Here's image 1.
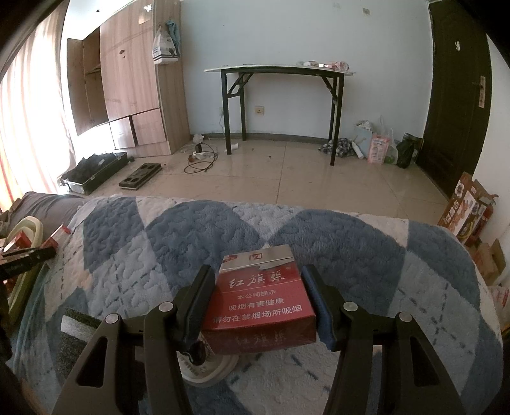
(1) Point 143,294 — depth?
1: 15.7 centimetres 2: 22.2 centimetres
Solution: 1
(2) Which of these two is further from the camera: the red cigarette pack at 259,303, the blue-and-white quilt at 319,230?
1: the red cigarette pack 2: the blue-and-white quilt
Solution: 2
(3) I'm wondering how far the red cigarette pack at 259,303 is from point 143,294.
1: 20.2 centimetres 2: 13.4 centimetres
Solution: 2
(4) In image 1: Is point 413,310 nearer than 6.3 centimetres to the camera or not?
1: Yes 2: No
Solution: 2
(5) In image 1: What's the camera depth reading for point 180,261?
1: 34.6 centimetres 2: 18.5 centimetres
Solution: 2
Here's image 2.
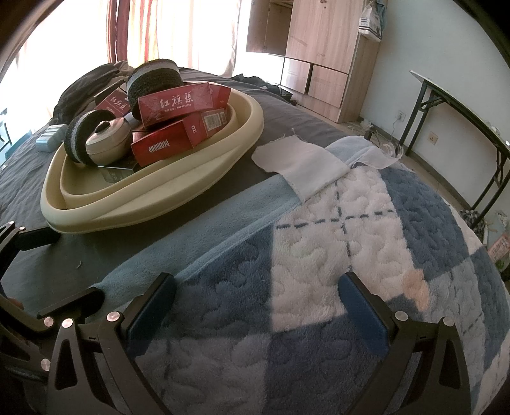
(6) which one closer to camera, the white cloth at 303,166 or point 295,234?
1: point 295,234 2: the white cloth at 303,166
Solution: 1
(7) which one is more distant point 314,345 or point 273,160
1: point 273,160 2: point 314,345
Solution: 1
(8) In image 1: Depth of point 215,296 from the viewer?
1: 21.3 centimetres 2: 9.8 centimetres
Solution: 2
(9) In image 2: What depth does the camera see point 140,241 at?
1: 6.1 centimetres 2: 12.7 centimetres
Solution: 2
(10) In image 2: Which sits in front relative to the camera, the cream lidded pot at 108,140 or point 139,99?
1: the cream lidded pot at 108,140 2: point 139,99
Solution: 2
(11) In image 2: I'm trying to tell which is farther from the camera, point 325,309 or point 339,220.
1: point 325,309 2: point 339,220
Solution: 2
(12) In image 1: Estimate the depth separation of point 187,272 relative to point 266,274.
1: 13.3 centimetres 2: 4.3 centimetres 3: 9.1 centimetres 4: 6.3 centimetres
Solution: 4
